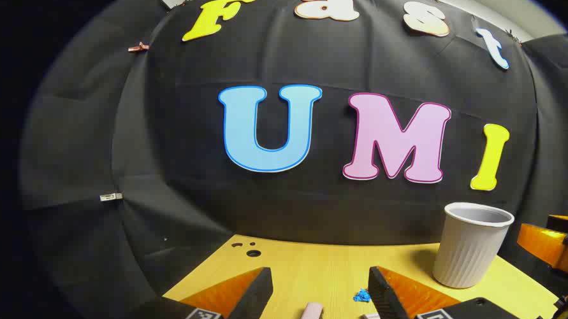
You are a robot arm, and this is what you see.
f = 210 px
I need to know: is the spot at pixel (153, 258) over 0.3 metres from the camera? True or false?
true

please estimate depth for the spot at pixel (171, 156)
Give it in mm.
That's 692 millimetres.

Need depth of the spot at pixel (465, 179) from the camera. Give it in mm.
The spot at pixel (465, 179) sits about 496 millimetres away.

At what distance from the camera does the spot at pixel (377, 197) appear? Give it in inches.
The camera is 24.4 inches from the spot at pixel (377, 197).

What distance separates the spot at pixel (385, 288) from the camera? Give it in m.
About 0.094 metres from the camera.

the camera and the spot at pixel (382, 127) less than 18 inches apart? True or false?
false

